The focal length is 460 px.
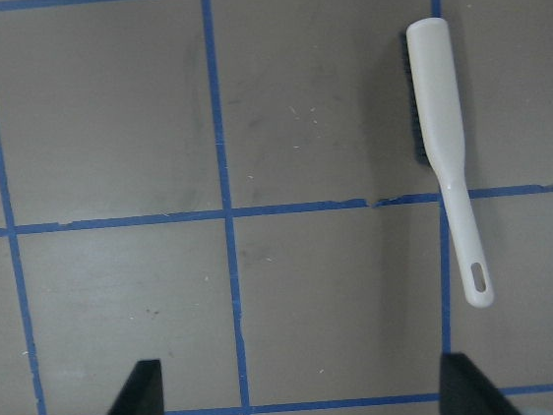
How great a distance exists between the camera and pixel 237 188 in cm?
49.8

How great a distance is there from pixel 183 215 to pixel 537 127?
39.3 cm

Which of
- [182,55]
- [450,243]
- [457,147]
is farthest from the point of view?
[450,243]

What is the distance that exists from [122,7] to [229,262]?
29.2 centimetres

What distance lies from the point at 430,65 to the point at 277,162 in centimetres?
17.8

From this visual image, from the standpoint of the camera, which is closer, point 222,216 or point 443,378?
point 443,378

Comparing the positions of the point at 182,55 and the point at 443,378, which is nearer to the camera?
the point at 443,378

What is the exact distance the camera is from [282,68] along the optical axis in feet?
1.564

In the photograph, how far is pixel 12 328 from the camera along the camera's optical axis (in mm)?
521

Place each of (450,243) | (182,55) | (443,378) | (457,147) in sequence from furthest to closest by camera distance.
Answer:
(450,243), (182,55), (457,147), (443,378)

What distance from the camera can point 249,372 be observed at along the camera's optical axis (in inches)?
21.14

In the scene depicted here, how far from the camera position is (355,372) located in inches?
21.26

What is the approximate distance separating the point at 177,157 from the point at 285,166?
118 millimetres

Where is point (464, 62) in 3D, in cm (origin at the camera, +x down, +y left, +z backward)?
(-15.2, -19.6, -48.0)

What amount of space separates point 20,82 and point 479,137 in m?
0.492

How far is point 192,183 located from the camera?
496mm

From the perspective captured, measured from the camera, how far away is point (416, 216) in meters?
0.509

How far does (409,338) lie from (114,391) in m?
0.352

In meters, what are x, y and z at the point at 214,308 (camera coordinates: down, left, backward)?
(0.115, 0.072, -0.522)

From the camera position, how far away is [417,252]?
0.516m

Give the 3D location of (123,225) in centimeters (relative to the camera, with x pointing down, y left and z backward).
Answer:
(2.0, 17.0, -50.2)

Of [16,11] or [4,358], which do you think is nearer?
[16,11]

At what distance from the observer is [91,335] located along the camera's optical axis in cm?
52.5
